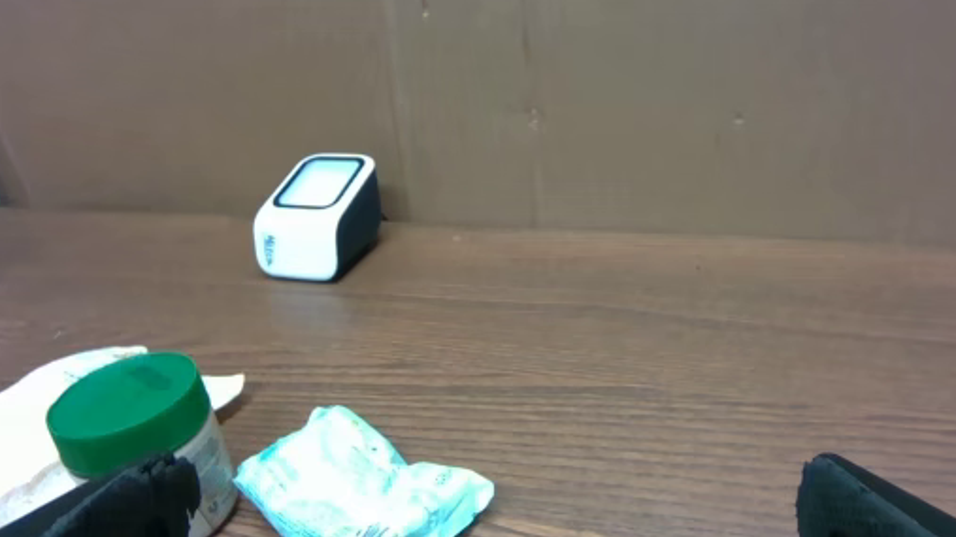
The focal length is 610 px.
- Compared to the green-lidded jar, which way vertically is the teal packet in the image, down or up?
- down
- quick one: does the teal packet have to move left or right to line up with the gripper?
- right
- When the teal packet is moved to the green-lidded jar, does it go right or left in the photo?
- left
- Would advancing the gripper 0.068 m along its pointing direction leave the fingertips short of the point level with the teal packet? Yes or no?
- yes
